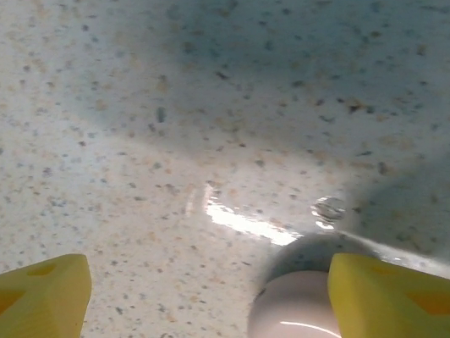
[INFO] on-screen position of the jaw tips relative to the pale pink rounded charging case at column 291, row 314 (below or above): above
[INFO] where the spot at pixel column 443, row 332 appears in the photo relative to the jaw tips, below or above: below
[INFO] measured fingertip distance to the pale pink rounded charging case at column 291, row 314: 3.2 centimeters
